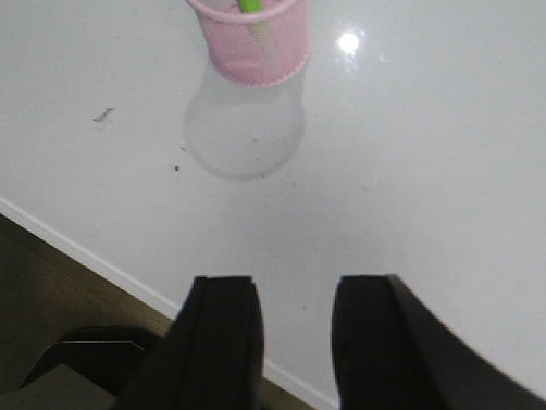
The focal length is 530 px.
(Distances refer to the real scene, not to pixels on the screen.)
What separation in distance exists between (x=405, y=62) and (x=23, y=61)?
1.008 ft

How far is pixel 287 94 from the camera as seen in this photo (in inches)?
16.23

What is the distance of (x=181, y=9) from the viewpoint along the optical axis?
0.44 meters

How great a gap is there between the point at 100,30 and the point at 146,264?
0.20 metres

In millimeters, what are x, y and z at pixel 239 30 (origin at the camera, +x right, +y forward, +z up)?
(-21, 335, 110)

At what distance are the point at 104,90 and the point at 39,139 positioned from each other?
62 millimetres

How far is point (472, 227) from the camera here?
37.5 centimetres

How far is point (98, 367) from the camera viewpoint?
1.06 meters

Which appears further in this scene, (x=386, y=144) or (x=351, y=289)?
(x=386, y=144)

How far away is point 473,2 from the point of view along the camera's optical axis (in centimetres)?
41.9

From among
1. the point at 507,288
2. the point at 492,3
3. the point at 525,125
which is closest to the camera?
the point at 507,288

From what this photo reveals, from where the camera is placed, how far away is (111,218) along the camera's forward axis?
0.40 metres

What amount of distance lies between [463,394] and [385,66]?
367 millimetres

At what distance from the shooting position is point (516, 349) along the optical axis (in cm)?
35.3

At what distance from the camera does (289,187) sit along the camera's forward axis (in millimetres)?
393

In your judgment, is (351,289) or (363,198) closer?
(351,289)

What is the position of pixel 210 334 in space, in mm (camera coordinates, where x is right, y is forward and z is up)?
(-11, 93, -22)

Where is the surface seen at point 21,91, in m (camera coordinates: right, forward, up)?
(-0.201, 0.430, 0.090)

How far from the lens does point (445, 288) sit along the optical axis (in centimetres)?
36.6

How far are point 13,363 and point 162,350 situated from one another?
1.24 m

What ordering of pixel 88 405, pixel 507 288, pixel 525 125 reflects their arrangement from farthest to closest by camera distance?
pixel 88 405 → pixel 525 125 → pixel 507 288

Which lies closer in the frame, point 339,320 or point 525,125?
point 339,320
